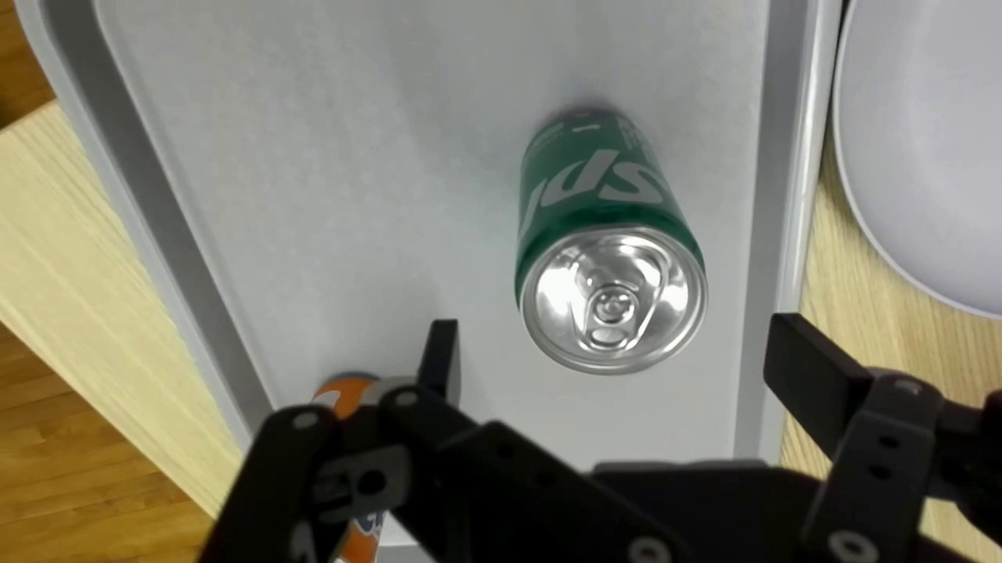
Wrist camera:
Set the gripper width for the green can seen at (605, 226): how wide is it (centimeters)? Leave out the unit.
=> 5.4
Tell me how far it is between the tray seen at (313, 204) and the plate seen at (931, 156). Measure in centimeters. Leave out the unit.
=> 27.1
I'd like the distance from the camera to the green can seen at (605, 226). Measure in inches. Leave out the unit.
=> 6.0
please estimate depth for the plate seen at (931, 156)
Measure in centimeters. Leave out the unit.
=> 24.1
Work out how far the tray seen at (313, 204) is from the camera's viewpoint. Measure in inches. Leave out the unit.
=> 10.5
